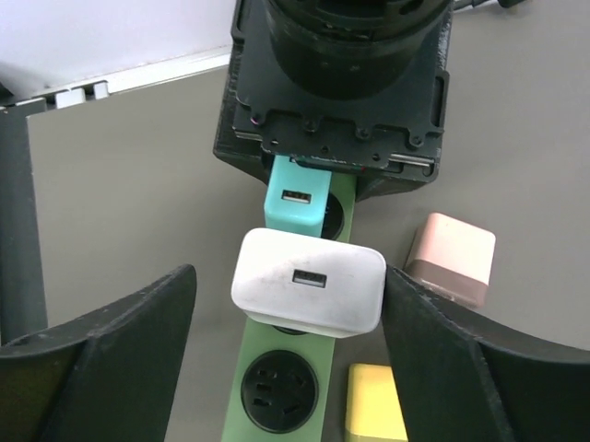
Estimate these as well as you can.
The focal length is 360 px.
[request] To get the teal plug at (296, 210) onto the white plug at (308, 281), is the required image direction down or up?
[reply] Down.
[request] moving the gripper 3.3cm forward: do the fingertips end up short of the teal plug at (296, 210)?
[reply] No.
